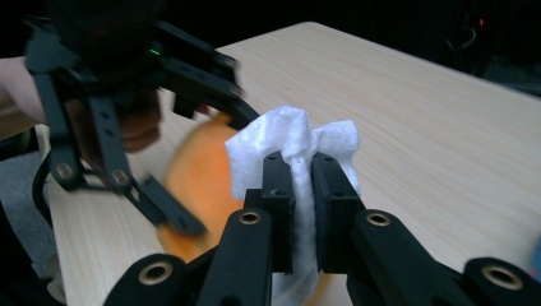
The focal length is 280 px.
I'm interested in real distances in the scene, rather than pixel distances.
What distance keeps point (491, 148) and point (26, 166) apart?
67.23 inches

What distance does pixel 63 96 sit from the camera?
0.147 m

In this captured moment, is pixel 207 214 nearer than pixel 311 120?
Yes

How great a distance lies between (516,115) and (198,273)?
47.4 cm

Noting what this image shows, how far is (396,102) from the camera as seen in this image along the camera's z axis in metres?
0.407

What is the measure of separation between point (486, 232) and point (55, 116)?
0.331m

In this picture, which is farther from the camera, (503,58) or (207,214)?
(503,58)

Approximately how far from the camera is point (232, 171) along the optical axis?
10.3 cm

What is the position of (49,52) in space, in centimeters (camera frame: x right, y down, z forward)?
(-11.3, -5.1, 14.1)

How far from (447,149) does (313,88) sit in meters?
0.210

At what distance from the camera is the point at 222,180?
0.394 feet

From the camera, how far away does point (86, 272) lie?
23.4 cm

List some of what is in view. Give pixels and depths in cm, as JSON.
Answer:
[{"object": "wipe", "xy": [287, 137], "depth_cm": 10.4}, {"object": "blurred toy", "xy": [198, 185], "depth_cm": 12.1}]

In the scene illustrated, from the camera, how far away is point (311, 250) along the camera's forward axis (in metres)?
0.087

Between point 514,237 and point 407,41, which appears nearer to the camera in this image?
point 514,237

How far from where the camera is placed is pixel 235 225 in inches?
2.55

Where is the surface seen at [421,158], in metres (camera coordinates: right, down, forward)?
(0.175, 0.007, 0.319)

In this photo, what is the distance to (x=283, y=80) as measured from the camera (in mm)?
469
